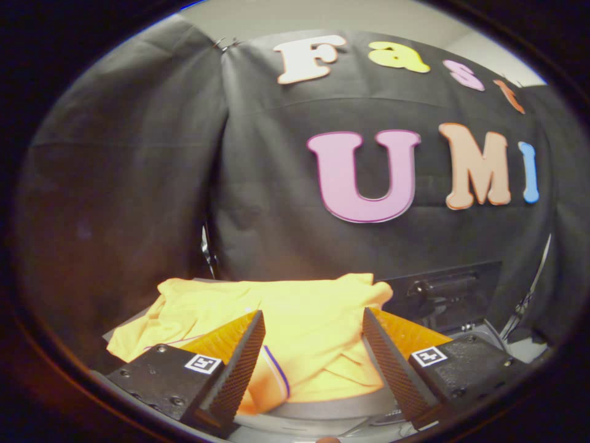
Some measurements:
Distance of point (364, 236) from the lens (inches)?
24.4 inches.
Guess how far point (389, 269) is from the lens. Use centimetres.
Roughly 62.5 centimetres.
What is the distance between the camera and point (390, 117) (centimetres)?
It's roughly 51.5 centimetres from the lens.
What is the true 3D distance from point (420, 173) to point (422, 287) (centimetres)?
About 41.5 centimetres apart.
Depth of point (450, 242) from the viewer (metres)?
Maybe 0.561 metres.
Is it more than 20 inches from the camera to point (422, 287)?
no
